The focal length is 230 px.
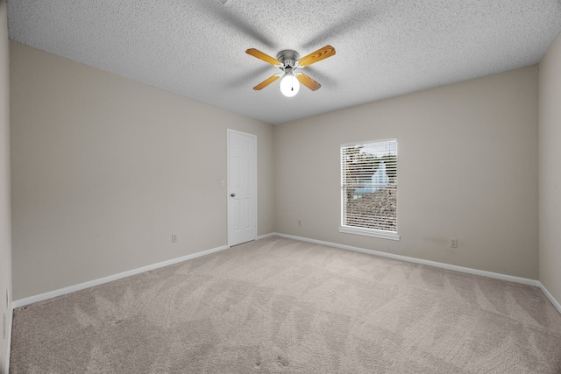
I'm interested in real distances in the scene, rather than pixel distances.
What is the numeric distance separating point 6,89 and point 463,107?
4.95m

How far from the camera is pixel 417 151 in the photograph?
3535 millimetres

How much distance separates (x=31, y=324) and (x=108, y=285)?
75cm

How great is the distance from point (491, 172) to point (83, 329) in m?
4.67

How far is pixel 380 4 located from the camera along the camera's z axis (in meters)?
1.82

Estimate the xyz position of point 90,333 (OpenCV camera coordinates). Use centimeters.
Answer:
(-154, 119, 189)

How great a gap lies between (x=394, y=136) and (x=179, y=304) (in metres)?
3.75

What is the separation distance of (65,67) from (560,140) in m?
5.09

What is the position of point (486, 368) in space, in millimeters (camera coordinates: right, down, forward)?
(1360, 1200, 1540)

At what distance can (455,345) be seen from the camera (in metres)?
1.75

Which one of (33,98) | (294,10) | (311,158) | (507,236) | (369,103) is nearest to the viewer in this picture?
(294,10)

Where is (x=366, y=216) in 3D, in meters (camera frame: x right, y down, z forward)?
(1.54, 0.53, 4.14)

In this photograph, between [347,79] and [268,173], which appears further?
[268,173]

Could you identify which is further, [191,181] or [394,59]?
[191,181]

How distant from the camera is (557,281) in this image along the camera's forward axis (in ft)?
7.41

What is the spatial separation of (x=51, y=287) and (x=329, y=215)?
4.00 m

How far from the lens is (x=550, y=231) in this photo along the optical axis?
2.40 m

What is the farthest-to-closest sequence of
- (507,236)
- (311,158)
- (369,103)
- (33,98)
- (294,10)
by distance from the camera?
1. (311,158)
2. (369,103)
3. (507,236)
4. (33,98)
5. (294,10)

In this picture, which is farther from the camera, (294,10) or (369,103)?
(369,103)

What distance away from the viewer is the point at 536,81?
272 centimetres

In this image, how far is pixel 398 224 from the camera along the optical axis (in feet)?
12.3

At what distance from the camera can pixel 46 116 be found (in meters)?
2.45

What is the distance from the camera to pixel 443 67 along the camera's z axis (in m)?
2.79
